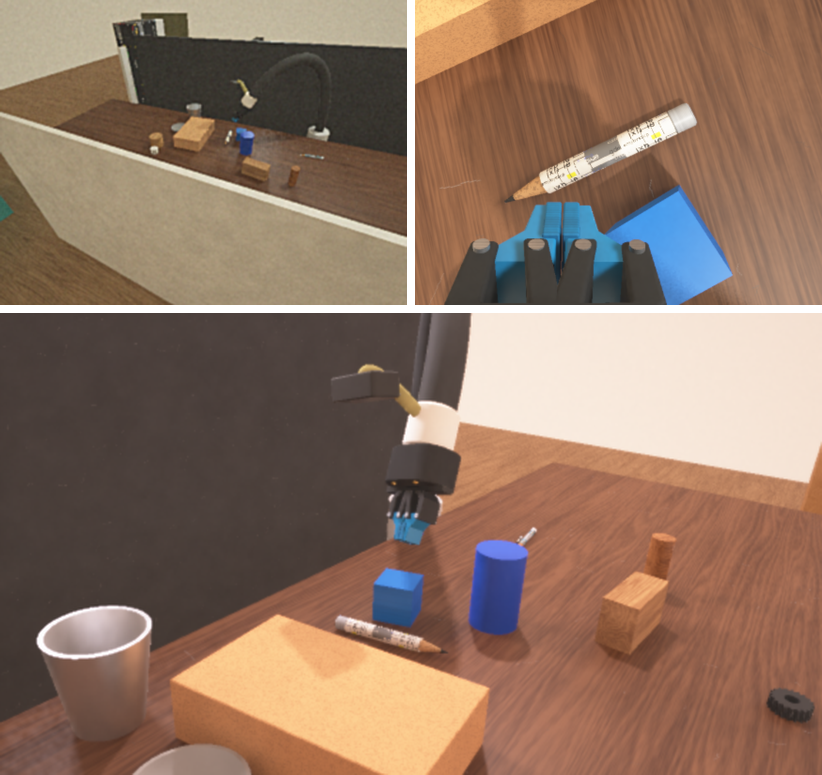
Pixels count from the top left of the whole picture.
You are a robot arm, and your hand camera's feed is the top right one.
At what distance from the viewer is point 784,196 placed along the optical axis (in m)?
0.223

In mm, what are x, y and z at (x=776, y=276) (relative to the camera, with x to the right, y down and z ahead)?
(85, 67, 224)

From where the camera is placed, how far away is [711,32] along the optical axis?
23.0 cm

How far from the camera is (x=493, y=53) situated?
0.826 ft

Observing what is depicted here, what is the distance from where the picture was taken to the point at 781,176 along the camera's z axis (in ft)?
0.733

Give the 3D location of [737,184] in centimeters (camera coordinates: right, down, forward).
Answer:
(6.6, 1.8, 22.7)

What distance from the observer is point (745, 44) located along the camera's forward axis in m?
0.227

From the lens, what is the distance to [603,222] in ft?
0.784

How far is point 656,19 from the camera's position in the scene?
235 mm

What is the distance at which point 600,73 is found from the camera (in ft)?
0.787
